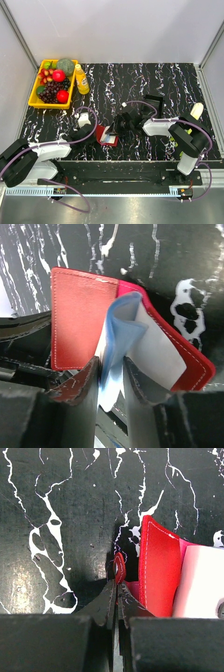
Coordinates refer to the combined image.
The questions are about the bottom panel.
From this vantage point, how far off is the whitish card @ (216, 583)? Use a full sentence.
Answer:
In camera coordinates, the whitish card @ (216, 583) has a depth of 12.6 cm.
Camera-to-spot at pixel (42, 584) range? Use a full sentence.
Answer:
In camera coordinates, the spot at pixel (42, 584) has a depth of 14.1 cm.
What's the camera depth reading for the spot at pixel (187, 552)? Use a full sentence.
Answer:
The estimated depth of the spot at pixel (187, 552) from the camera is 14.6 cm.
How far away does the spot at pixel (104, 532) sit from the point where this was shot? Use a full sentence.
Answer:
The picture puts the spot at pixel (104, 532) at a depth of 15.1 cm.
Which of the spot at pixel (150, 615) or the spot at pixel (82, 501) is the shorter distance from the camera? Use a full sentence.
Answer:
Of the spot at pixel (150, 615) and the spot at pixel (82, 501), the camera is closer to the spot at pixel (150, 615).
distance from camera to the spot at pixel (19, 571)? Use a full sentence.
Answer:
In this image, the depth of the spot at pixel (19, 571) is roughly 13.7 cm.
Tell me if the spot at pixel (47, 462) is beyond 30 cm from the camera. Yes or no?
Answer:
No
